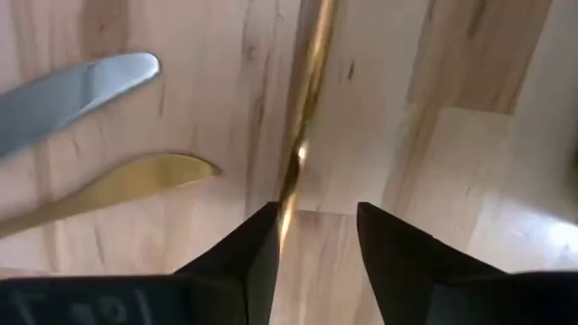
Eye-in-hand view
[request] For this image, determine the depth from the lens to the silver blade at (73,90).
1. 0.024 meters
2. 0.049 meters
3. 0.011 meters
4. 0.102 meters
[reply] 4
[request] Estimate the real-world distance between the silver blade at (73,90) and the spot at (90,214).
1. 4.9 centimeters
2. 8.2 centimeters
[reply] 1
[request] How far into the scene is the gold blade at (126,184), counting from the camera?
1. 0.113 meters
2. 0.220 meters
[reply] 1
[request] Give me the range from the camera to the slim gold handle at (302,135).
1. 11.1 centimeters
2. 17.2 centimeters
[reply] 1
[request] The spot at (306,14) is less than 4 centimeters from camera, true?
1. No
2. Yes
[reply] 1
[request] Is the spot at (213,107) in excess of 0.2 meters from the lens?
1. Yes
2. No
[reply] 2
